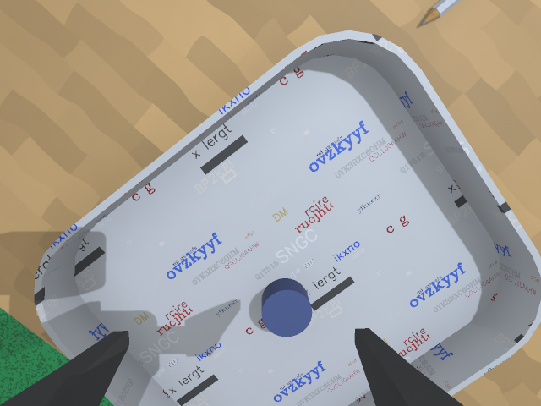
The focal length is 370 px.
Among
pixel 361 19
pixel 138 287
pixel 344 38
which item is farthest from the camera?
pixel 138 287

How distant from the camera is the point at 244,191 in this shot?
26.7cm

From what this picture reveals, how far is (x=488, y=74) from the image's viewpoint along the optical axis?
0.855 ft

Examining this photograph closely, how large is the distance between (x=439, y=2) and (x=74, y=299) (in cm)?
32.9

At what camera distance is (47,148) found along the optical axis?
0.260 m

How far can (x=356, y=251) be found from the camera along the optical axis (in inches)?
10.93

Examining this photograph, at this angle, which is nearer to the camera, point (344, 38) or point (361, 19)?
point (344, 38)

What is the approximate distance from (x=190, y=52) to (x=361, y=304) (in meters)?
0.223

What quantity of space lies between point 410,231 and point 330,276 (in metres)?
0.069

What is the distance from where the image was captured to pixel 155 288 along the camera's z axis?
27.8 centimetres

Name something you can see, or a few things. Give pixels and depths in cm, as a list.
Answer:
- tray (314, 214): 27.1 cm
- cylinder (286, 308): 26.1 cm

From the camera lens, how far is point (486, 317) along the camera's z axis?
282 millimetres

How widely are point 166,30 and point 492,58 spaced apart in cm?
22.7

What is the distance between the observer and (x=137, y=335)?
11.18 inches

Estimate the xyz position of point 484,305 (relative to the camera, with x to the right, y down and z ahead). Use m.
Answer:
(0.169, 0.081, 0.289)

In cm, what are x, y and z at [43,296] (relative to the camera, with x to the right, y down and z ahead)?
(-14.5, 6.0, 23.4)

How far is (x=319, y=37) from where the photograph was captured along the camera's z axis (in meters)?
0.210

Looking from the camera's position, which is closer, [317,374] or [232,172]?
[232,172]
